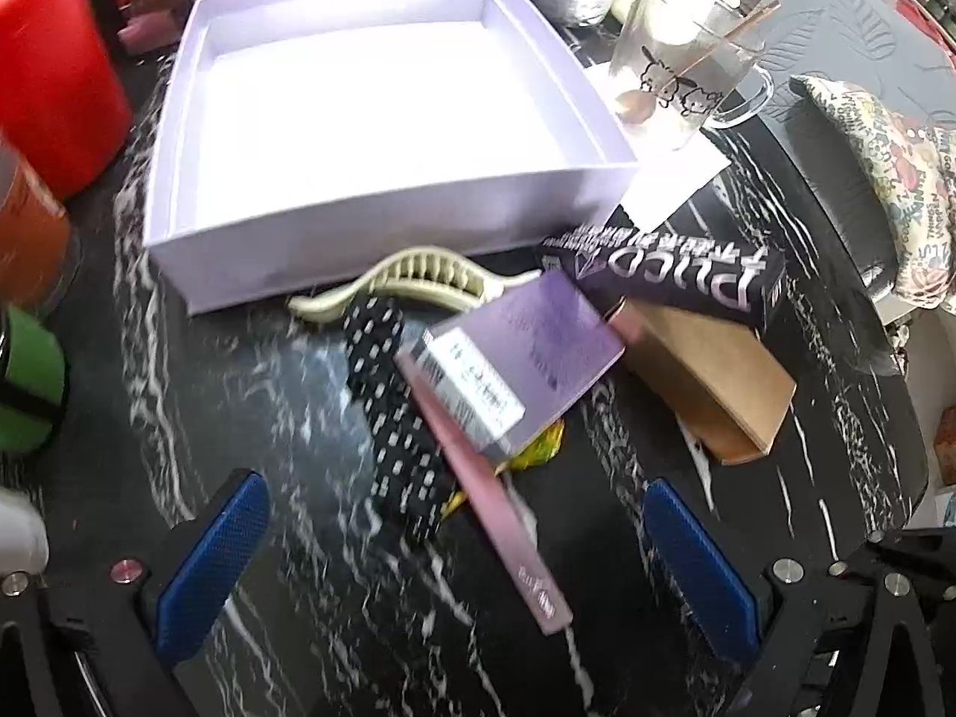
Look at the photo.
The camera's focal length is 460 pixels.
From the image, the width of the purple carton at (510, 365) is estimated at 49 mm.
